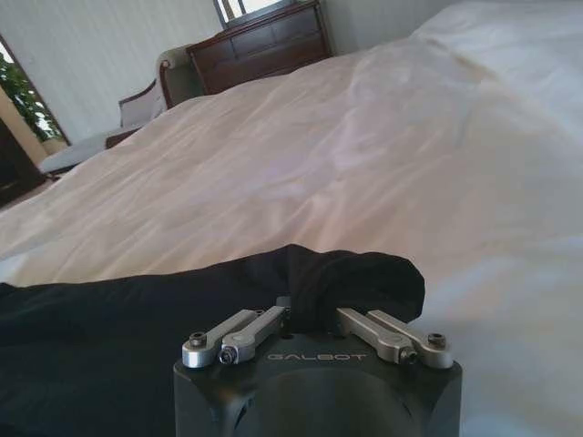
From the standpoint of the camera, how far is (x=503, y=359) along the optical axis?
0.648 feet

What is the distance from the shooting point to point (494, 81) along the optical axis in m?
0.606

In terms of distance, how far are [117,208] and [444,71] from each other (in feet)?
2.275

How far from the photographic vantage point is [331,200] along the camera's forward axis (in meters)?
0.424

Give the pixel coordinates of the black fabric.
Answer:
[359,277]

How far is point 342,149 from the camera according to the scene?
0.552 metres

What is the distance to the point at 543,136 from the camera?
39.3 cm

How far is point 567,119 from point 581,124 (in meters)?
0.028

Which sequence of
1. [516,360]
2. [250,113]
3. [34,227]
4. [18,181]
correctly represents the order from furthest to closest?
[18,181]
[250,113]
[34,227]
[516,360]

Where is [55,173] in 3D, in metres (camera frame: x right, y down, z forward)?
(-2.318, -0.480, 3.534)

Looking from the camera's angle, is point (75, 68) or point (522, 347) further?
point (75, 68)

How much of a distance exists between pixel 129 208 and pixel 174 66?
8.693ft

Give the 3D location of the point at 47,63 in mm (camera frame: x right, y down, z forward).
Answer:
(-2561, -1696, 3780)

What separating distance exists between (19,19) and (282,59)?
2858 mm

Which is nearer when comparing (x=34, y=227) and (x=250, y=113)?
(x=34, y=227)

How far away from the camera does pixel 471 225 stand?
0.298 m

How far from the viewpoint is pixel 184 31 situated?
338.0 cm

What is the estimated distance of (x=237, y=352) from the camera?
12.5 cm
